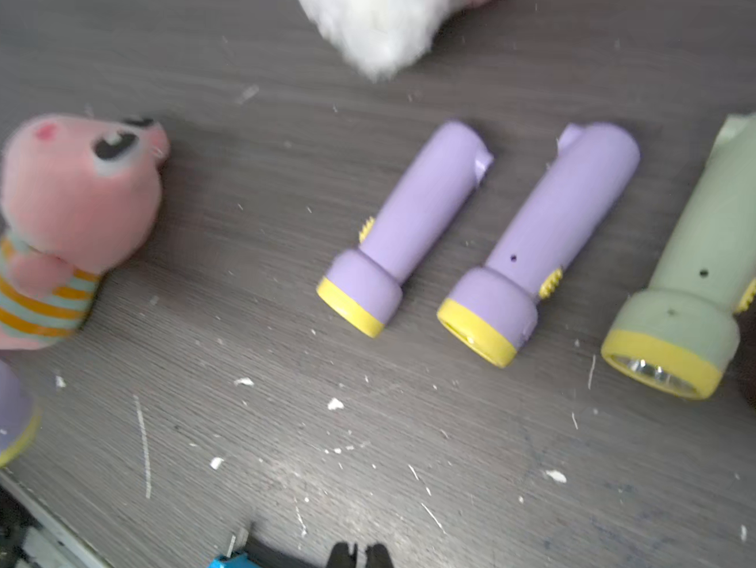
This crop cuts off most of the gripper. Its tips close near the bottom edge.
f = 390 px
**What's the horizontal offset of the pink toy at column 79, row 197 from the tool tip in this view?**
Left 0.196 m.

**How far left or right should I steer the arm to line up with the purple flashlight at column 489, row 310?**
Right 0.058 m.

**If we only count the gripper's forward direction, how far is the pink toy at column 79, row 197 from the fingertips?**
0.209 m.

